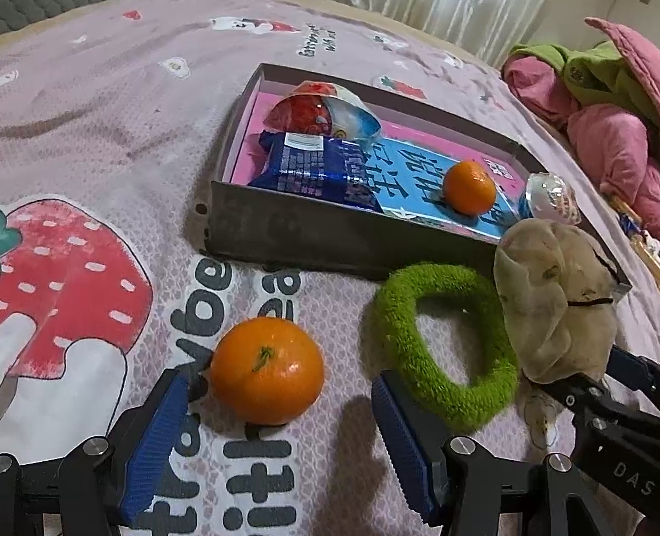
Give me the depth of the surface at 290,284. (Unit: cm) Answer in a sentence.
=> The estimated depth of the surface at 290,284 from the camera is 14.8 centimetres.
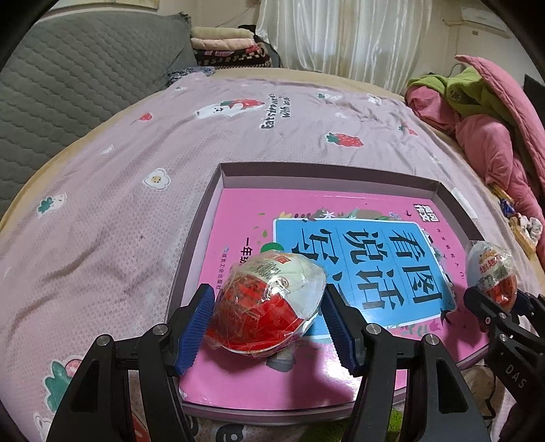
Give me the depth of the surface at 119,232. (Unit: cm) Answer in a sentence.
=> The estimated depth of the surface at 119,232 from the camera is 17.7 centimetres.
